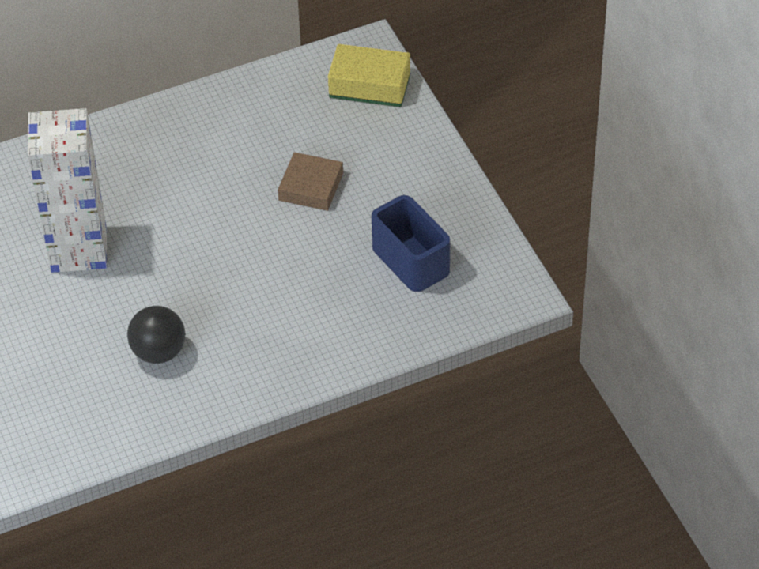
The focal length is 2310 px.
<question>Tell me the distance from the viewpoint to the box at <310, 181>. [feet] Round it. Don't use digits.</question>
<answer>Nine feet</answer>
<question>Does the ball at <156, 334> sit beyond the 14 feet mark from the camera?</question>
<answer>No</answer>
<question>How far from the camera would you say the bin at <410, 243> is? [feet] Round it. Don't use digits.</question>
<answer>Nine feet</answer>
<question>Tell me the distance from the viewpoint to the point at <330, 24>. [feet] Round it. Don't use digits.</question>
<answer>Fourteen feet</answer>
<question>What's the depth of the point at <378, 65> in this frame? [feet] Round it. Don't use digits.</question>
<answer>Ten feet</answer>
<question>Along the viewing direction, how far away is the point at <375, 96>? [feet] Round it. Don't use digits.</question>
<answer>Ten feet</answer>
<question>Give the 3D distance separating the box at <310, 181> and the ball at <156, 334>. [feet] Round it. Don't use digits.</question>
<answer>One foot</answer>
